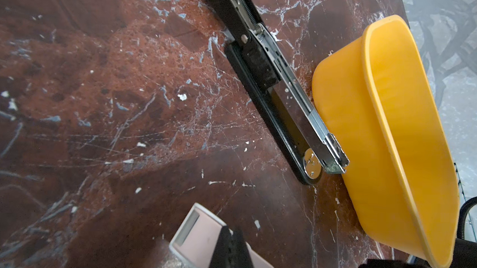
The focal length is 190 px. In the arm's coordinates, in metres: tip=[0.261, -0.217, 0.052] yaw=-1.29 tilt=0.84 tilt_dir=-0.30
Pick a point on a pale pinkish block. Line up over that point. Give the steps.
Pale pinkish block: pixel (196, 235)
Where the gripper would land: (213, 229)
Error right in the picture ≈ -0.009 m
Error up in the picture ≈ -0.003 m
Picture right, in the arm's axes = (cos(yaw), sin(yaw)) = (cos(-1.29), sin(-1.29)) = (0.277, -0.961)
Picture up, in the arm's axes = (-sin(yaw), cos(yaw)) = (0.961, 0.277)
Move = error right * picture right + error up * picture up = -0.009 * (0.277, -0.961) + (-0.003) * (0.961, 0.277) = (-0.005, 0.008) m
Target = tip + move = (0.261, -0.217) + (-0.005, 0.008) = (0.256, -0.209) m
Distance to move = sqrt((-0.005)^2 + 0.008^2) = 0.009 m
Lined up already (within 0.02 m)? 0.009 < 0.02, so yes
